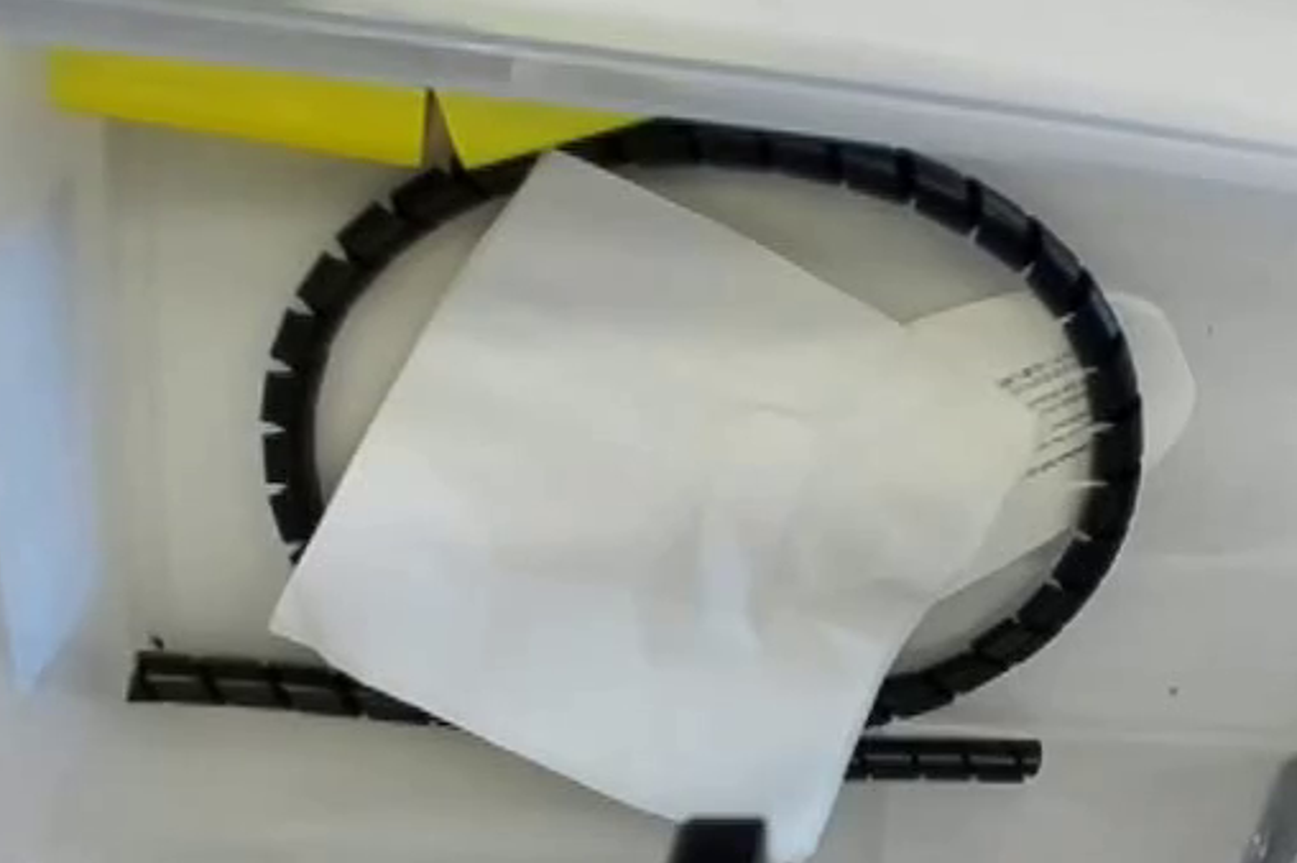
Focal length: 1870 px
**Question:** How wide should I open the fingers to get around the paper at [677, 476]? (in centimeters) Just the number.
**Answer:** 12.0

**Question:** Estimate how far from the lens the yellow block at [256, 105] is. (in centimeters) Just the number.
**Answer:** 34.1

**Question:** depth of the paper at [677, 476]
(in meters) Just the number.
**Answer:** 0.397

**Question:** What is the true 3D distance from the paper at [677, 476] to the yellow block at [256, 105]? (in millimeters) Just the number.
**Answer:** 108

